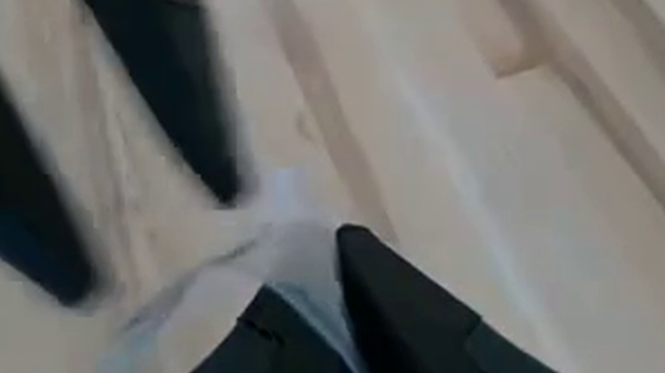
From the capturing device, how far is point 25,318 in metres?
0.29

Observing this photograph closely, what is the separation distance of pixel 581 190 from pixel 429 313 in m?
0.26

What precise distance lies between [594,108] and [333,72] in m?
0.12

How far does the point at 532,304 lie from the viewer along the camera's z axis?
290 millimetres

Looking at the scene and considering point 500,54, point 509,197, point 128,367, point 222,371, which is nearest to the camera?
point 222,371

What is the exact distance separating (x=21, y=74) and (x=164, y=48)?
0.926 feet

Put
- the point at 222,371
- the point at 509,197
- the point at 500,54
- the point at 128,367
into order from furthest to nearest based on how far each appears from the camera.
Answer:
the point at 500,54
the point at 509,197
the point at 128,367
the point at 222,371

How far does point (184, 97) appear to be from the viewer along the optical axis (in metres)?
0.11

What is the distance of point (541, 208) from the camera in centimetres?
31.1

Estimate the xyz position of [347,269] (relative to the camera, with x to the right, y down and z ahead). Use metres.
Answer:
(0.002, 0.010, 0.089)

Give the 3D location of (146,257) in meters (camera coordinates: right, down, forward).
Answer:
(-0.080, 0.030, 0.305)

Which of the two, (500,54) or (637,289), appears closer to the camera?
(637,289)

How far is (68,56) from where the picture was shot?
0.36 meters

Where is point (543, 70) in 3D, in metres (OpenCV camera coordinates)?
(0.098, -0.055, 0.346)

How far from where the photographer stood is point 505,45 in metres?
0.35

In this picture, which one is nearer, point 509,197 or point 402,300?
point 402,300

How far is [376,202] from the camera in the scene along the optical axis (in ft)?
1.03

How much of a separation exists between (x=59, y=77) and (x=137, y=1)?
271 mm

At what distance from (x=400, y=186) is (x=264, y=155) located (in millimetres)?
63

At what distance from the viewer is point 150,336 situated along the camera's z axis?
0.944 ft

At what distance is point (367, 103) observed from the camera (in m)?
0.34

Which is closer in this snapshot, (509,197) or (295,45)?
(509,197)
